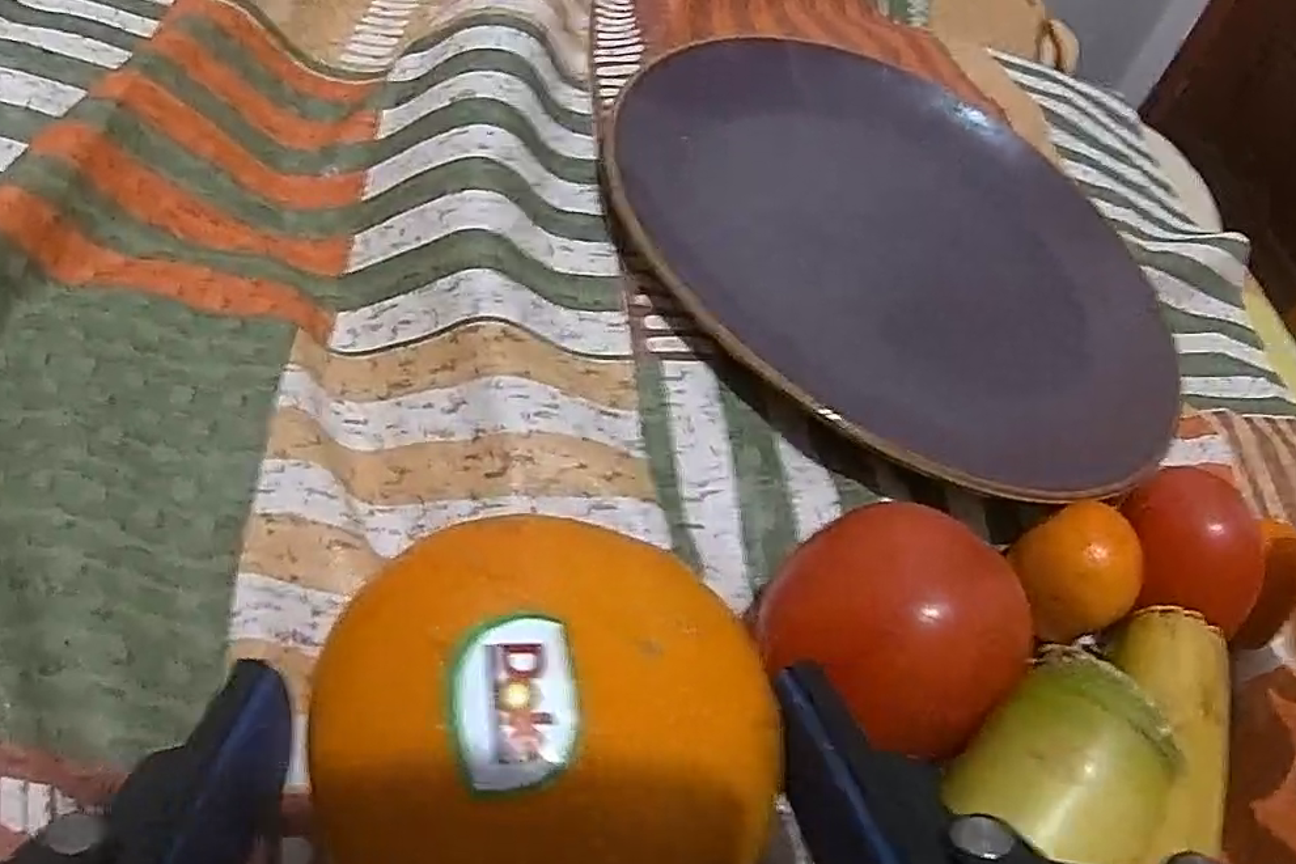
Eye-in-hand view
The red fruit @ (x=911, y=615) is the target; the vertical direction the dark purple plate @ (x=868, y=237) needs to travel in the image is down.
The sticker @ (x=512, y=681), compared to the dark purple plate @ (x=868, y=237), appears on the left side in the image.
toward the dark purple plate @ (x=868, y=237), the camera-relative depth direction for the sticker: farther
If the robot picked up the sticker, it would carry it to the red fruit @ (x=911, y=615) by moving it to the right in the frame.
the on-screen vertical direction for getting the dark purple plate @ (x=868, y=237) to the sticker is down
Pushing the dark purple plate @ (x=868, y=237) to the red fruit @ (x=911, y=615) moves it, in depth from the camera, closer
